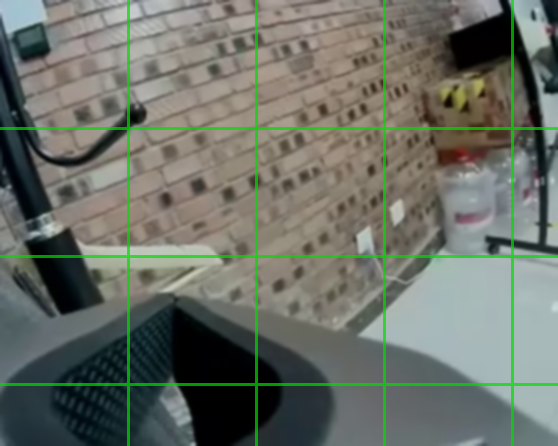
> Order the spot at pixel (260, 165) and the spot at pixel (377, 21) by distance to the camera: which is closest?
spot at pixel (260, 165)
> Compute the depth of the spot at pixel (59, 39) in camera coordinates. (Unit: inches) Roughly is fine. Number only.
17
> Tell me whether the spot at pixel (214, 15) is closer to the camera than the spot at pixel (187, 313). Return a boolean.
false
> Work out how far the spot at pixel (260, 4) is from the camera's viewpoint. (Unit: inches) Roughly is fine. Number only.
28
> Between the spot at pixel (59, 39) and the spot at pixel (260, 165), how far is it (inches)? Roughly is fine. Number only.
26
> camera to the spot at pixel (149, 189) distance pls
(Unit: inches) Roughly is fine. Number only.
25
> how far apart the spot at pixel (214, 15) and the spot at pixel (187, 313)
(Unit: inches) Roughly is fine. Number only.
33
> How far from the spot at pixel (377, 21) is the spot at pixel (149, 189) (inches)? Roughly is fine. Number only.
46
